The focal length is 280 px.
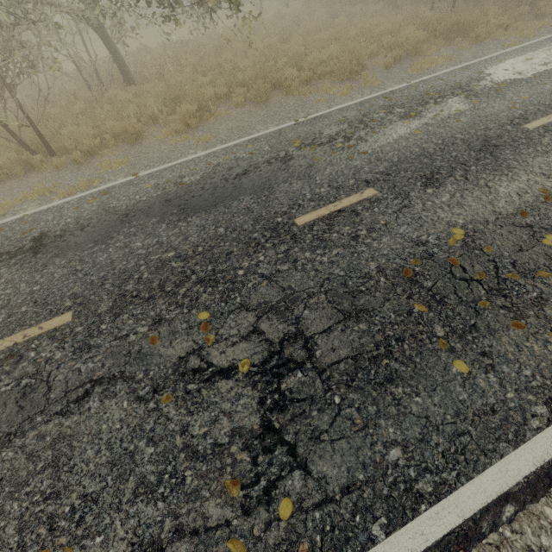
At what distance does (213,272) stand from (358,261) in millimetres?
2038

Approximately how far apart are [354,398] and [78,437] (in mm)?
2838

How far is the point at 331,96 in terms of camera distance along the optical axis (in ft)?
27.0

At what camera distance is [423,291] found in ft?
11.1

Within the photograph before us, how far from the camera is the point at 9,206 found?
250 inches

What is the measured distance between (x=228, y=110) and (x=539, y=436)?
969 cm

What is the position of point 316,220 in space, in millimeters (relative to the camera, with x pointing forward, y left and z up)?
(4387, -651, 884)

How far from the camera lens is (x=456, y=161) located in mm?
4895

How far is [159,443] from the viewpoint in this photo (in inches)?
106

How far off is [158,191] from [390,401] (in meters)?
5.46

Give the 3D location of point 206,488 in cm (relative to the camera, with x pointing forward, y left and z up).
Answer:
(245, 62, -189)

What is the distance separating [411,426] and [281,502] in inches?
52.7

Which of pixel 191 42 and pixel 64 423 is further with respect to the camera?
pixel 191 42

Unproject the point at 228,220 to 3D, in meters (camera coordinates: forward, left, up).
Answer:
(4.68, 0.80, 0.94)

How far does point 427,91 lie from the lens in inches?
278

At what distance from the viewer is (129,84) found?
35.3ft

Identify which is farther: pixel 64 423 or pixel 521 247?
pixel 521 247

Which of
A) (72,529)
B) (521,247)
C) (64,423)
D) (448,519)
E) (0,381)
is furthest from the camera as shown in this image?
(521,247)

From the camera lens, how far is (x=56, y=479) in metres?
2.62

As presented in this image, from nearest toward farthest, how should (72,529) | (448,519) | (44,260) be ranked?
(448,519), (72,529), (44,260)

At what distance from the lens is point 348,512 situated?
2260 mm

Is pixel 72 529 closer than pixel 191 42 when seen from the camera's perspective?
Yes

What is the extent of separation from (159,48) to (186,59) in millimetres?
3945
